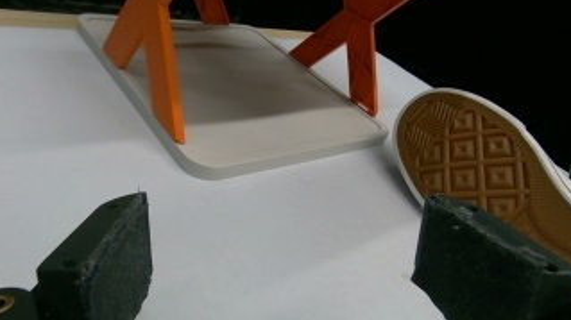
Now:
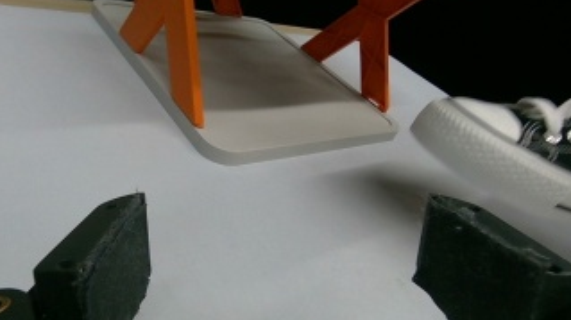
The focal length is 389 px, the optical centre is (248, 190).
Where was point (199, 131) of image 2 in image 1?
[181, 147]
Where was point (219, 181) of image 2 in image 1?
[201, 197]
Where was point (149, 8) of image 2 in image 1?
[129, 24]
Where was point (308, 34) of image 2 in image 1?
[299, 38]
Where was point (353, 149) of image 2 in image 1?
[341, 156]
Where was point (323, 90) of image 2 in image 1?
[311, 96]
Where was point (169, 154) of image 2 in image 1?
[151, 172]
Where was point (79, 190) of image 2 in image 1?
[58, 214]
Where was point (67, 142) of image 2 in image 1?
[47, 164]
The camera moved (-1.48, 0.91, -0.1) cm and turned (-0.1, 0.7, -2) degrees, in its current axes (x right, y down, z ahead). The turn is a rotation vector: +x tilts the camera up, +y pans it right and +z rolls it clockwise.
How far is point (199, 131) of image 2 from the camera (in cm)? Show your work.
In image 1: (181, 147)
Lens distortion: small
Without the rotation = (181, 147) rotated by (0.1, -0.7, 2) degrees = (178, 144)
Shift in x = 178 − 199 = -21 px
Pixels from centre = 178 − 248 = -70 px
Depth = (focal length × move right − pixels from centre × move ahead) ÷ shift = (389 × (-1.48) − (-70) × (-0.1)) ÷ (-21) = (-575.72 − 7) ÷ (-21) = -582.72 ÷ (-21) = 27.7 cm
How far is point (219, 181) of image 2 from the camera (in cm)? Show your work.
In image 1: (201, 197)
Lens distortion: small
Without the rotation = (201, 197) rotated by (0.1, -0.7, 2) degrees = (196, 195)
Shift in x = 196 − 219 = -23 px
Pixels from centre = 196 − 248 = -52 px
Depth = (focal length × move right − pixels from centre × move ahead) ÷ shift = (389 × (-1.48) − (-52) × (-0.1)) ÷ (-23) = (-575.72 − 5.2) ÷ (-23) = -580.92 ÷ (-23) = 25.3 cm
